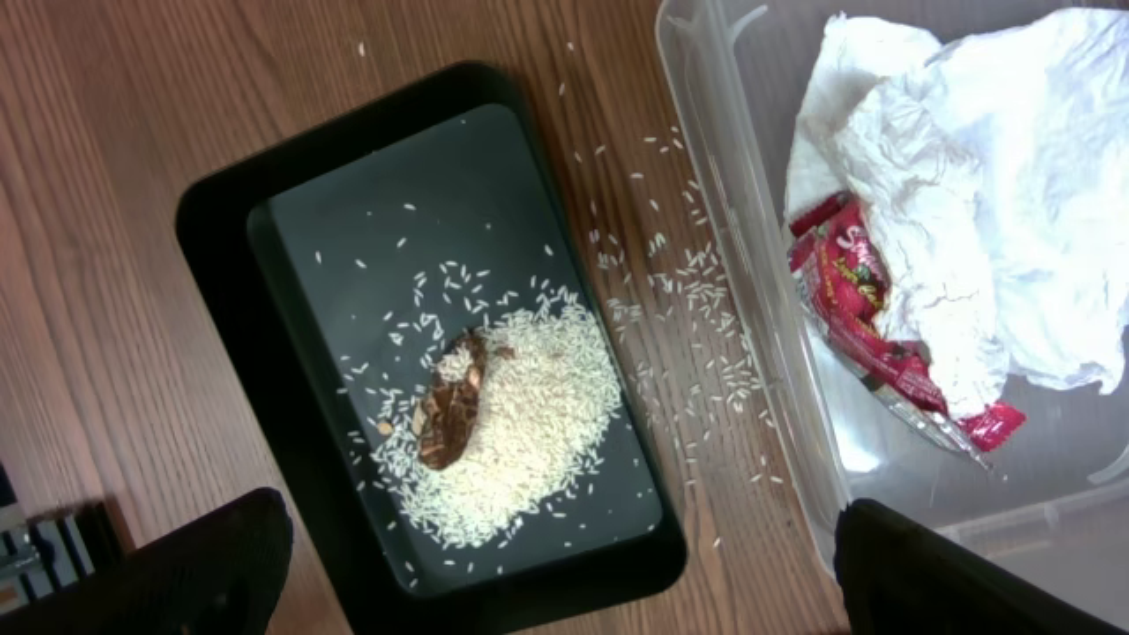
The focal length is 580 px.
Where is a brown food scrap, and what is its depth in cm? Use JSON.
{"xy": [452, 397], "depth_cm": 29.5}
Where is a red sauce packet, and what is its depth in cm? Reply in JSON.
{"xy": [837, 267], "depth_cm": 26.2}
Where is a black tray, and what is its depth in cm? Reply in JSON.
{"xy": [436, 149], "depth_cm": 29.6}
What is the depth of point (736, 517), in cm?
31.4
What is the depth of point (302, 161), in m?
0.287
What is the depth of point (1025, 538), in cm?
29.7
